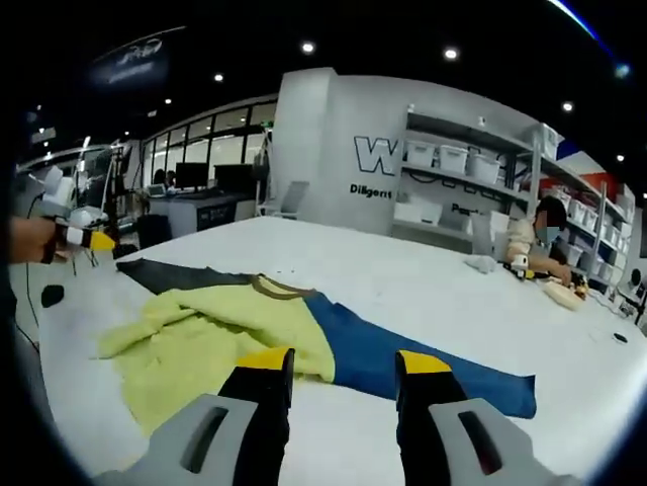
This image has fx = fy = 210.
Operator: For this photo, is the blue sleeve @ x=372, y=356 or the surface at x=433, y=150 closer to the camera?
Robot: blue sleeve @ x=372, y=356
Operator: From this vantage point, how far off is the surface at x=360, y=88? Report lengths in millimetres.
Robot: 2146
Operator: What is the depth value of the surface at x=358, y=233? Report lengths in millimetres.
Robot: 971
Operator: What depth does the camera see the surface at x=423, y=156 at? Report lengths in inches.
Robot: 69.2
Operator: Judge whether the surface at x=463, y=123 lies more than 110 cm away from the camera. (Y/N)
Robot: Y.
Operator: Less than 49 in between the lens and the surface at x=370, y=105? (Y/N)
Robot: N.
